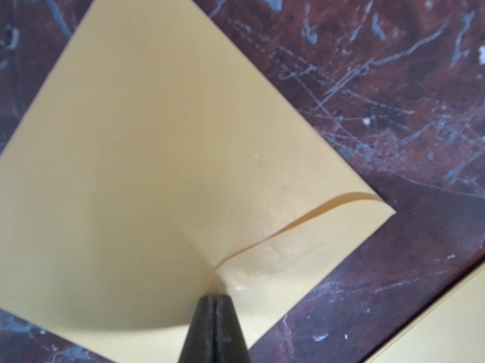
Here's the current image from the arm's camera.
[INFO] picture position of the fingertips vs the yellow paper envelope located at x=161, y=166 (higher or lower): lower
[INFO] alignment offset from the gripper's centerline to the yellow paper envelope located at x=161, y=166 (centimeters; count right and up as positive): [-1.6, 5.2]
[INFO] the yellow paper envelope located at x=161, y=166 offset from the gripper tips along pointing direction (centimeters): 0.7
